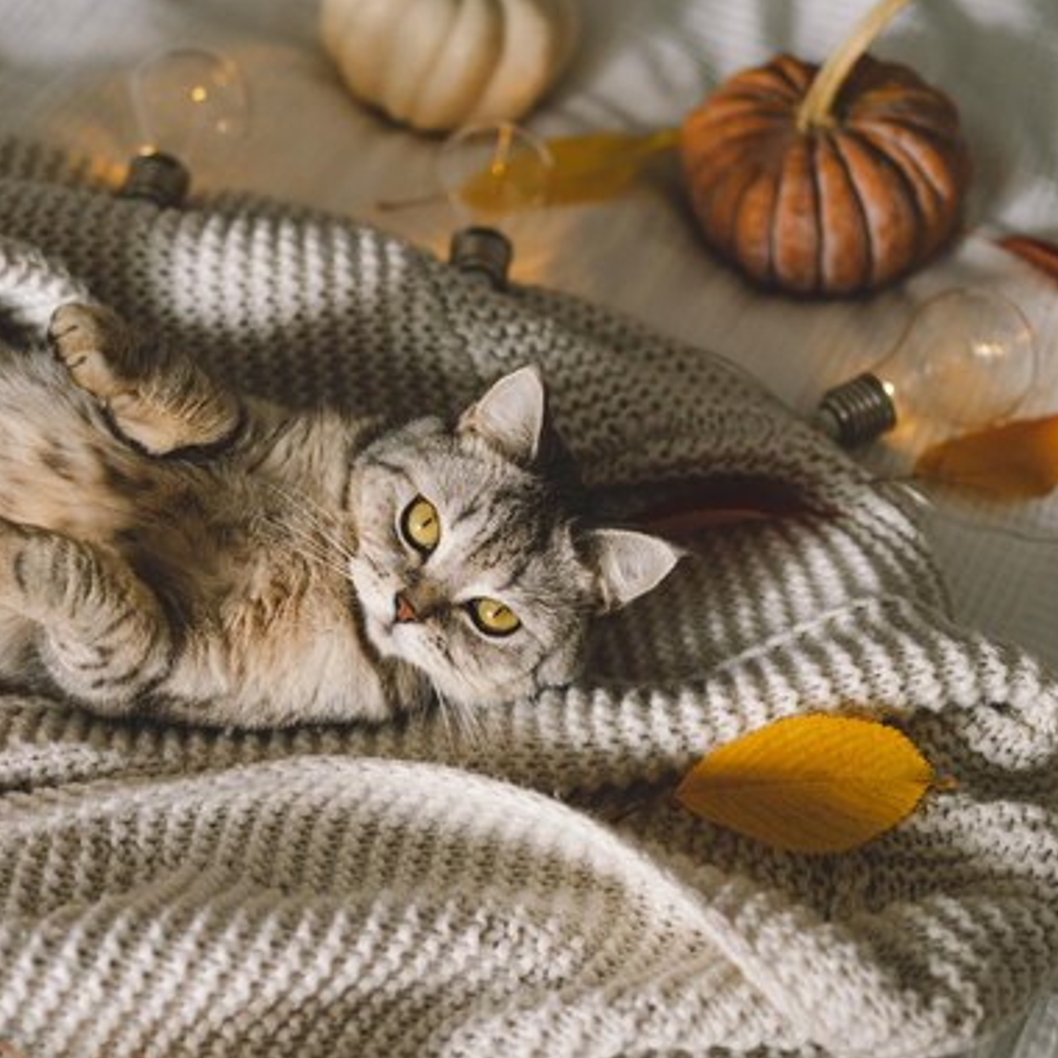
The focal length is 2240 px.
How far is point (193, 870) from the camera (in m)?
0.689
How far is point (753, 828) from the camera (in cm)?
71.1
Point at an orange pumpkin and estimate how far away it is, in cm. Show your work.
Location: (825, 176)
Opposite edges: (683, 171), (967, 179)
Size in pixels = √((967 − 683)² + (179 − 171)²) = 284 px
Real size ≈ 10.9 cm
Depth = focal length × real size ÷ size in pixels = 2240 × 10.9 ÷ 284 = 86.0 cm
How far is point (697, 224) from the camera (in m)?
0.896
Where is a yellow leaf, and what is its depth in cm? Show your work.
Location: (808, 783)
Opposite edges: (677, 792), (928, 775)
Size in pixels = √((928 − 677)² + (792 − 775)²) = 252 px
Real size ≈ 7.9 cm
Depth = focal length × real size ÷ size in pixels = 2240 × 7.9 ÷ 252 = 70.2 cm
